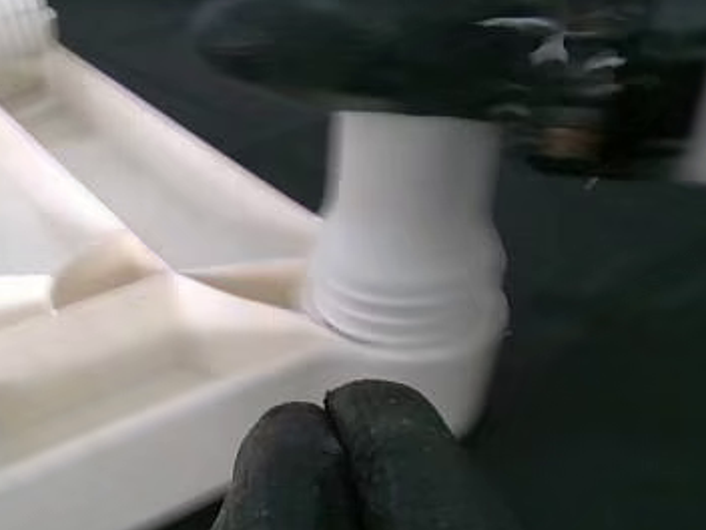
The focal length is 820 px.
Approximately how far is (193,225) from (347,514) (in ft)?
0.724

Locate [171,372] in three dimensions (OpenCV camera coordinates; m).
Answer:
(-0.045, 0.027, 0.201)

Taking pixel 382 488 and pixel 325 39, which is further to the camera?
pixel 325 39

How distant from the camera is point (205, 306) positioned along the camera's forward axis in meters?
0.196

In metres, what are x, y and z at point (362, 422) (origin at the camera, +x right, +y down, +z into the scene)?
(0.001, 0.016, 0.083)

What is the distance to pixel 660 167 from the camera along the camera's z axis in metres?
0.152

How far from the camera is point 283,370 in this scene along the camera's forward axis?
0.182 meters

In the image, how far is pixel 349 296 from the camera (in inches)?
7.48

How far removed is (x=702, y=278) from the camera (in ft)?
0.972

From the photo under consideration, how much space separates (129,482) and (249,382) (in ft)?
0.109

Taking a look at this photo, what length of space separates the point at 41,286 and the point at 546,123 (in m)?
0.127

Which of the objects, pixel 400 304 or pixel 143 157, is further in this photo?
pixel 143 157

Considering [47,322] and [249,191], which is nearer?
[47,322]

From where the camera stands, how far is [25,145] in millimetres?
300

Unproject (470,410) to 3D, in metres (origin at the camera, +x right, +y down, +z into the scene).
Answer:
(0.030, 0.037, 0.209)

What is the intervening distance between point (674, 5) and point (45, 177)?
215 millimetres

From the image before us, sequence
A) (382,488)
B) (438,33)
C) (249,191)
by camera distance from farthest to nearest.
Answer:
(249,191), (438,33), (382,488)

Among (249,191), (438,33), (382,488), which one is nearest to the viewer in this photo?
(382,488)

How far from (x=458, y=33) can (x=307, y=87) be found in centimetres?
2.7

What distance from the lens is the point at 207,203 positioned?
27.9cm

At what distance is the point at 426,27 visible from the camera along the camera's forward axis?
142 millimetres

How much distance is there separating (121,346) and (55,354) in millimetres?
16

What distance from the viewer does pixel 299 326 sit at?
0.626ft
